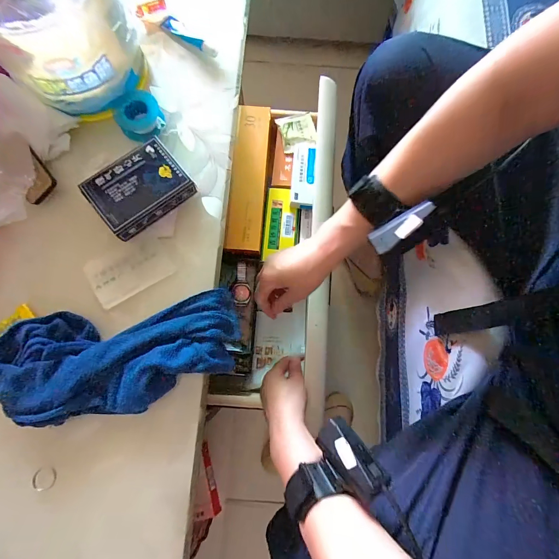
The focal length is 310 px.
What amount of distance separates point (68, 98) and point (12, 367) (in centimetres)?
28.6

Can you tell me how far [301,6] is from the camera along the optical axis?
31.55 inches

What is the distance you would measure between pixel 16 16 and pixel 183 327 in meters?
0.39

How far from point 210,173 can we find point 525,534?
0.44 metres

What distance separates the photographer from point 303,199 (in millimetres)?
536

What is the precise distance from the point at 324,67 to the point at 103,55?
830 mm

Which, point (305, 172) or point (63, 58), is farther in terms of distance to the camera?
point (305, 172)

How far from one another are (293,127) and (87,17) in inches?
14.34

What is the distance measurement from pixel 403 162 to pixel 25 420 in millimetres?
444

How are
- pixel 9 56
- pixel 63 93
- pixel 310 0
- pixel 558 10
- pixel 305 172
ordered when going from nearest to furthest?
pixel 558 10, pixel 9 56, pixel 63 93, pixel 305 172, pixel 310 0

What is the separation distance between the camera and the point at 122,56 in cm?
33.6

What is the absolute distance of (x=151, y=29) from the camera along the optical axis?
40.9cm

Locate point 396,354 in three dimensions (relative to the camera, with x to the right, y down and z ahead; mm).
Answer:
(223, 143, 591)

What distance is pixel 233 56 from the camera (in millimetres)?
547

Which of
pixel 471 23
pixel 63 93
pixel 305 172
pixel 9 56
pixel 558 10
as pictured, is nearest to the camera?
pixel 558 10

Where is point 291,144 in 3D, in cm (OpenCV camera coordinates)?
(2.3, -24.8, 57.1)

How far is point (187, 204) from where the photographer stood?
0.36m

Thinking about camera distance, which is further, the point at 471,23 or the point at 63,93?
the point at 471,23

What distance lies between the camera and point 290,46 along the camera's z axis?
36.17 inches

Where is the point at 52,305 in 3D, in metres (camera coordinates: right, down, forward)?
(-0.246, 0.028, 0.336)

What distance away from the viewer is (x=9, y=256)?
1.142 ft

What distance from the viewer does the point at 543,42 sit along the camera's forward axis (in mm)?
225

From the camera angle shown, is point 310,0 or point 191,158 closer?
point 191,158
